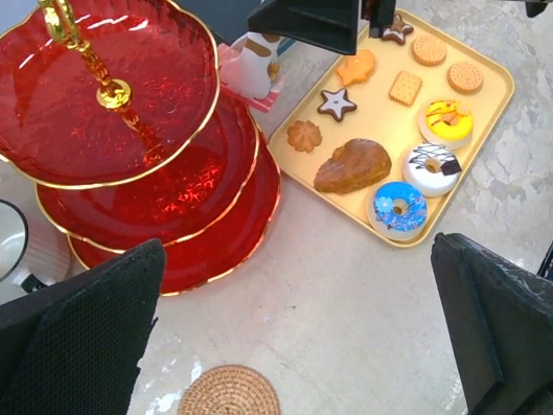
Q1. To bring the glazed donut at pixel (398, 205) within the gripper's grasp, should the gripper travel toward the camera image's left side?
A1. no

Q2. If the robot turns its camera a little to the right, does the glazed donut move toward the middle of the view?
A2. yes

